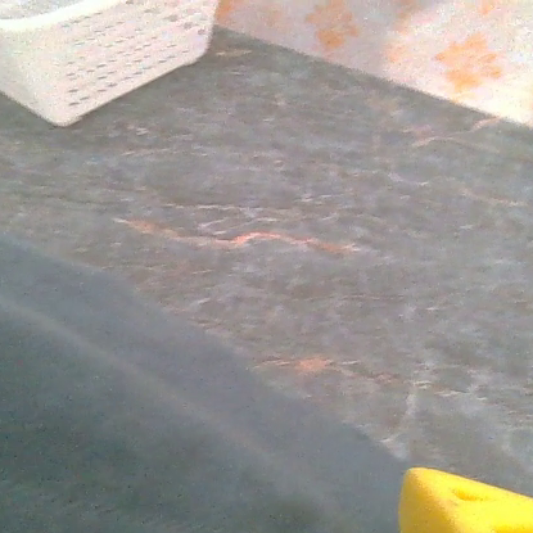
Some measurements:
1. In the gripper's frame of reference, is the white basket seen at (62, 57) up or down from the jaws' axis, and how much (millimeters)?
76 millimeters up
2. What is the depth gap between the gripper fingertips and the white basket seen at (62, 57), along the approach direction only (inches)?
about 14.1 inches
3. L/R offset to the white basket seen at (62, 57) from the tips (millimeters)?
148 millimeters to the left
